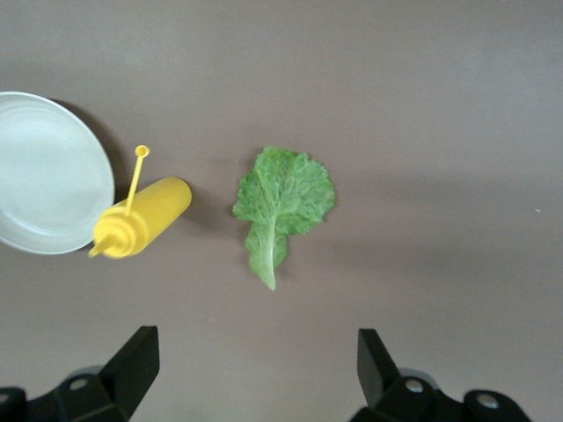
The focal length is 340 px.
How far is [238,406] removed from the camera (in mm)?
541

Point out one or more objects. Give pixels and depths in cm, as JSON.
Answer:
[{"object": "lettuce", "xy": [281, 198], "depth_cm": 41.0}]

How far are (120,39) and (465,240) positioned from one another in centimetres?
48.9

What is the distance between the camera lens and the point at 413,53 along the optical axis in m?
0.379

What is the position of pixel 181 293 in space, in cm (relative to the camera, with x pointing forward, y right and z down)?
(48.1, -14.5, 11.4)

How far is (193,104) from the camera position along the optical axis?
40.2 cm

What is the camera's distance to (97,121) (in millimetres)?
412

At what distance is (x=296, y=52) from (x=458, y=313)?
40.9 cm

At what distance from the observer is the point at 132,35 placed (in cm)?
38.1

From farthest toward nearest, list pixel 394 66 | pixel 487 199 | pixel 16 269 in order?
pixel 16 269
pixel 487 199
pixel 394 66

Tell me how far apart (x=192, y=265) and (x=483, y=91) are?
0.422m

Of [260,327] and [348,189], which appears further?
[260,327]

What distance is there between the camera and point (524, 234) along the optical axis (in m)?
0.439

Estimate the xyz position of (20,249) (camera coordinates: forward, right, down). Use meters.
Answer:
(0.469, -0.366, 0.051)

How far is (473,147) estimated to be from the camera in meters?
0.408

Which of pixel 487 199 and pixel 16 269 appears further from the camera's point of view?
pixel 16 269

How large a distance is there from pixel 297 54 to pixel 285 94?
0.045 meters

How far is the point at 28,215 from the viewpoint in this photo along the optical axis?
44.4cm
